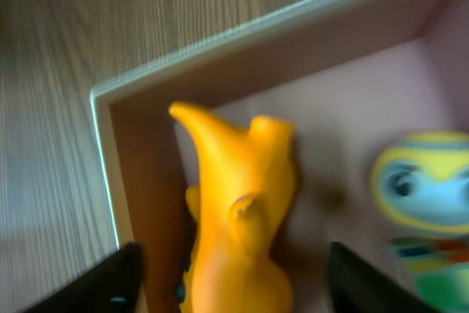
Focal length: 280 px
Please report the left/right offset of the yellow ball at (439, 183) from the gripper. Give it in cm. 10.0 centimeters to the right.
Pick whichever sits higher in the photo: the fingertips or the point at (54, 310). The fingertips.
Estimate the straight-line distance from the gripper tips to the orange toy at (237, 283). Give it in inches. 2.7 inches.
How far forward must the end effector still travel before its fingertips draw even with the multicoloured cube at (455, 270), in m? 0.024 meters.
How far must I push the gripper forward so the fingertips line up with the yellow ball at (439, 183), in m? 0.044 meters.
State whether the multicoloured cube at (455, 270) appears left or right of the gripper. Right.
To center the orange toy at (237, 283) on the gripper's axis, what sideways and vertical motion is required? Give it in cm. 0.4 centimeters to the right / 5.5 centimeters down.
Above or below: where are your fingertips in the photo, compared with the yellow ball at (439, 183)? Below.
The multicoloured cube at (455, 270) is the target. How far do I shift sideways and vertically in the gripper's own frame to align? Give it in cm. 10.4 centimeters to the right / 3.1 centimeters down.
